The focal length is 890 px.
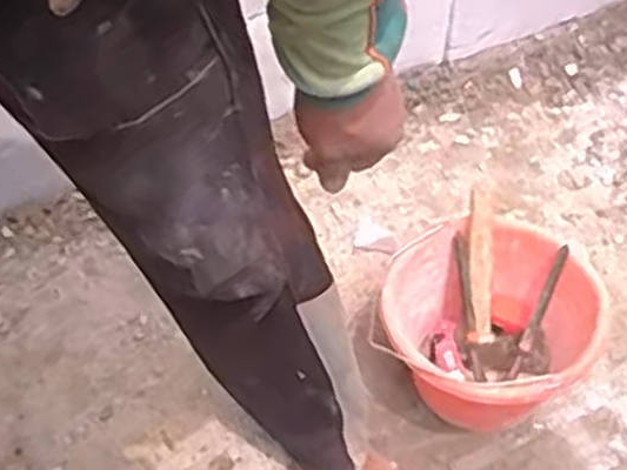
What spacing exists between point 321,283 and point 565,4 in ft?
2.821

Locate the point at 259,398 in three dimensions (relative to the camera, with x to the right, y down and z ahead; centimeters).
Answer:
(-5.5, 16.8, 91.1)

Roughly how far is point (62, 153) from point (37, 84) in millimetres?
146

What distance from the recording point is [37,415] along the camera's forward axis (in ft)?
3.433

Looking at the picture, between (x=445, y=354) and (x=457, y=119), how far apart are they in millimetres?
455

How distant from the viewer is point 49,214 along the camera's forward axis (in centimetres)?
122.1

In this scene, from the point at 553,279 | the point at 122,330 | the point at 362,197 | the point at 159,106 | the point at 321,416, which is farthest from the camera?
the point at 362,197

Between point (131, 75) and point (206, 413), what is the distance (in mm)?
603

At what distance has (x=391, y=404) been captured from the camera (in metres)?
1.047

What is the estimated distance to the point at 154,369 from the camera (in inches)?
42.44

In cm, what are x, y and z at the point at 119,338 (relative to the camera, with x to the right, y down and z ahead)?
(-23.9, 12.9, 110.8)

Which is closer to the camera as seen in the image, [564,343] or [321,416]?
[321,416]

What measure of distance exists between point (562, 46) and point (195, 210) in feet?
3.262

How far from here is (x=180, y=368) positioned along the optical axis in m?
1.072

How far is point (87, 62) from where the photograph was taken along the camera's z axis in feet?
1.630

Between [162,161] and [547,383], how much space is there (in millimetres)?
507

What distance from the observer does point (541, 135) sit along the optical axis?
1.324 meters

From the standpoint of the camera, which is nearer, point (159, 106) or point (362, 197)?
point (159, 106)

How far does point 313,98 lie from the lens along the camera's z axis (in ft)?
1.860

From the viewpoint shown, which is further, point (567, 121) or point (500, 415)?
point (567, 121)

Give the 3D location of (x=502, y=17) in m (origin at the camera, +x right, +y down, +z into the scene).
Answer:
(0.297, -0.342, 1.377)

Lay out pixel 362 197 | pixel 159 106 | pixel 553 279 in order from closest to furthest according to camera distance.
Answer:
pixel 159 106, pixel 553 279, pixel 362 197

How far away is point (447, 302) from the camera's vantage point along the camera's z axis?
1.064m
